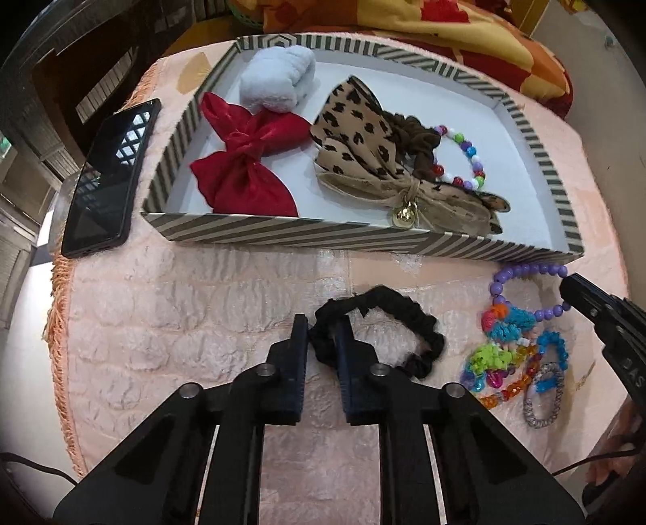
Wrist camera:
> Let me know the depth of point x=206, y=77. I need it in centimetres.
I'd say 13.6 cm.
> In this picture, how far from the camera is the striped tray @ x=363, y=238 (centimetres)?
The camera is 12.1 cm from the striped tray @ x=363, y=238.
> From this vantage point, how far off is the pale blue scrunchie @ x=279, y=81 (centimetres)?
13.7 cm from the camera.
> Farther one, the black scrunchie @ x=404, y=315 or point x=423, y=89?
The farther one is point x=423, y=89.
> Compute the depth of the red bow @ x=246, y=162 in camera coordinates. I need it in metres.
I'd estimate 0.129 m.
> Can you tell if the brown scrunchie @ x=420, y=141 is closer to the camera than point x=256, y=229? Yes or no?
no
